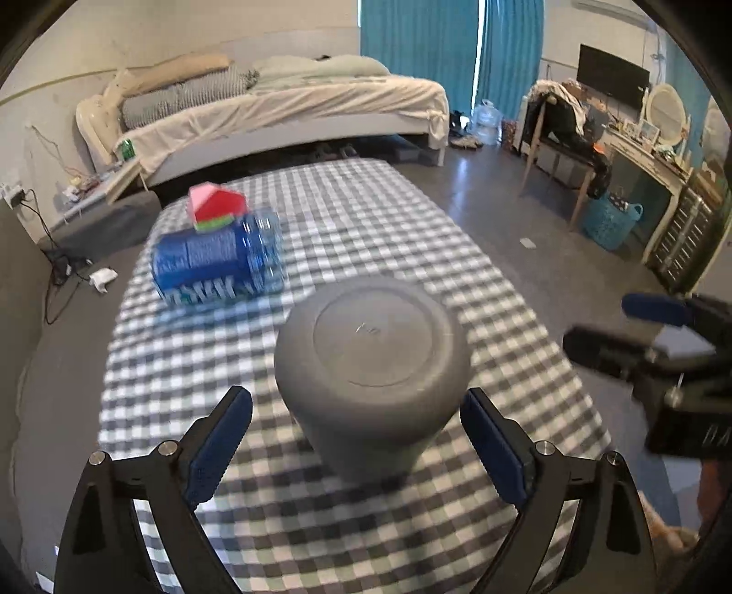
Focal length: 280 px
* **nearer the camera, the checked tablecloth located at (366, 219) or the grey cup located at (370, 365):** The grey cup.
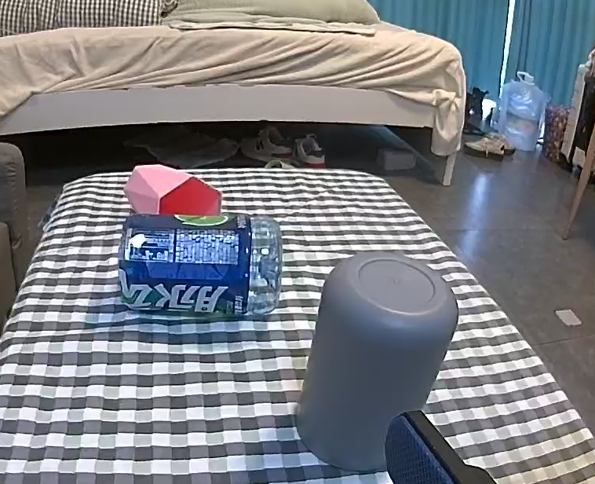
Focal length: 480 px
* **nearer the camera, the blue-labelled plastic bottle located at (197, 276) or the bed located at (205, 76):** The blue-labelled plastic bottle.
